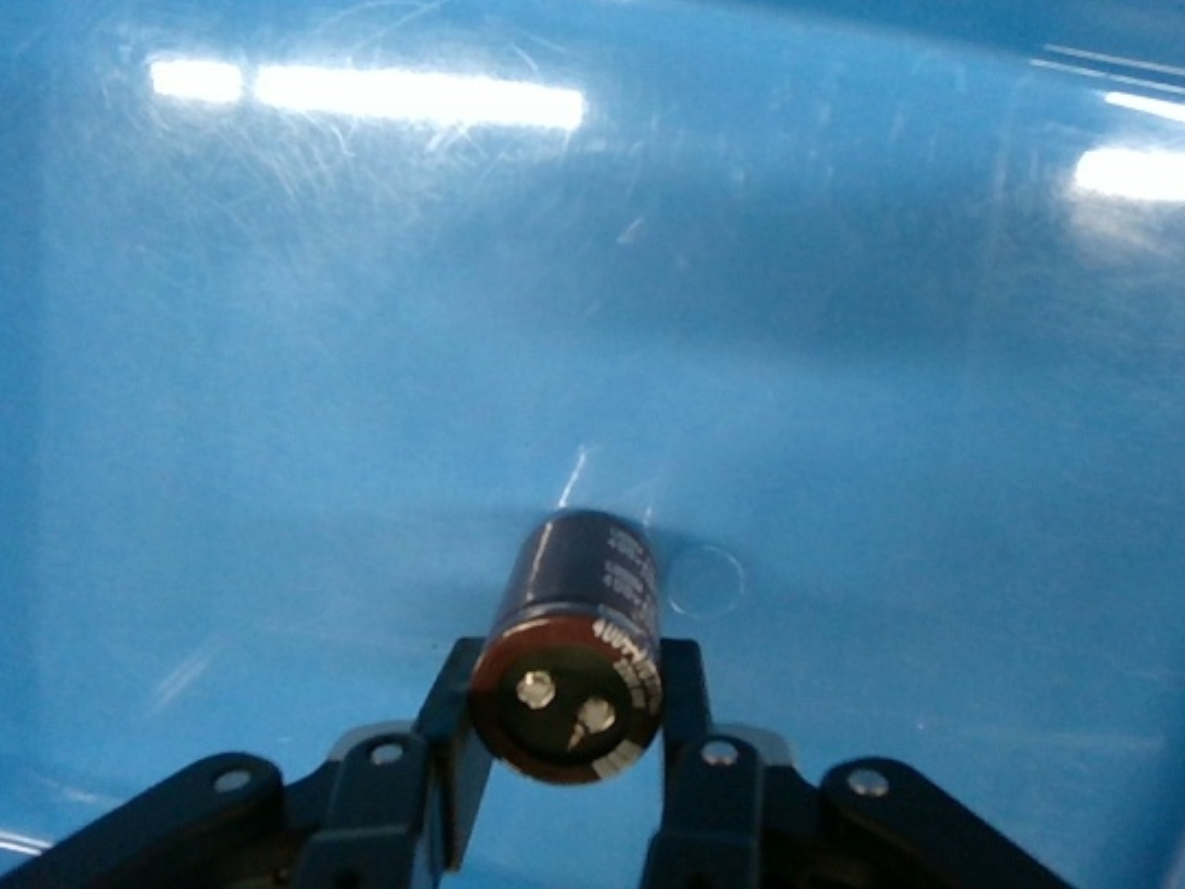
<question>Hey, how wide's the capacitor in centimetres?</question>
<answer>2.7 centimetres</answer>
